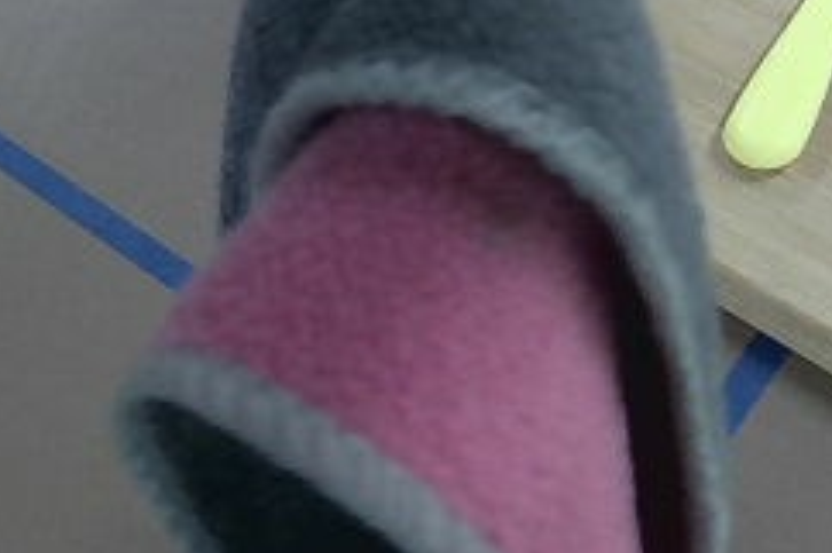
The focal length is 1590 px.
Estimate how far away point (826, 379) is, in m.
0.420
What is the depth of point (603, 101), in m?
0.140
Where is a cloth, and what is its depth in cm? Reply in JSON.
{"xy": [342, 455], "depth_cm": 11.3}
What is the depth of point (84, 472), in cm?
42.6
